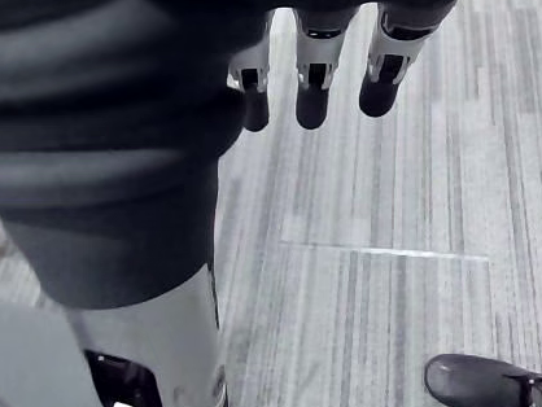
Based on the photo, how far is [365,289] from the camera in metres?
0.596

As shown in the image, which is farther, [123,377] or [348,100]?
[348,100]

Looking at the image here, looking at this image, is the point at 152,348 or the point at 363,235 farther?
the point at 363,235

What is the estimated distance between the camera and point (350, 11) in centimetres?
10.0

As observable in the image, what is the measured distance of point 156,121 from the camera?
47 mm

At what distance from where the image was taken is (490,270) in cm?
57.1

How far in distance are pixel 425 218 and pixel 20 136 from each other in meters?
0.634

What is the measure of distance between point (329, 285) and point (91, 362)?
562mm

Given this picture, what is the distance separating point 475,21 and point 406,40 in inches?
30.12

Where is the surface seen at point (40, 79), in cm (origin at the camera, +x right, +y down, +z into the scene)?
(-2.5, -1.3, 4.1)

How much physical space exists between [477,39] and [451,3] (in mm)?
766

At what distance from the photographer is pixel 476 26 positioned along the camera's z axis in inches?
29.05

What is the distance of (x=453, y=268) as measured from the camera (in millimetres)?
582

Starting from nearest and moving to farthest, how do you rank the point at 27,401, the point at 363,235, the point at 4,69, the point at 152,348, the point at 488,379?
the point at 4,69 → the point at 152,348 → the point at 27,401 → the point at 488,379 → the point at 363,235

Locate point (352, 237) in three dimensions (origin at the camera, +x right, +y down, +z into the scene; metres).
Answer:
(0.129, 0.054, 0.633)

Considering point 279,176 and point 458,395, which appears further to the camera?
point 279,176

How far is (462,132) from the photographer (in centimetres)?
66.2

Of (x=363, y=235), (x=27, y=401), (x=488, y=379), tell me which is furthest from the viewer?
(x=363, y=235)

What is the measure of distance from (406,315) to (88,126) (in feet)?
1.941

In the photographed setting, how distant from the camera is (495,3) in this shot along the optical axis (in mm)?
747

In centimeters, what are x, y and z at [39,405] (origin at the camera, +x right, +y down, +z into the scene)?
(-21.4, 18.6, 36.1)

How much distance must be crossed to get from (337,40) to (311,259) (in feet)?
1.680

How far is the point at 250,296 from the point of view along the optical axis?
63.1 cm
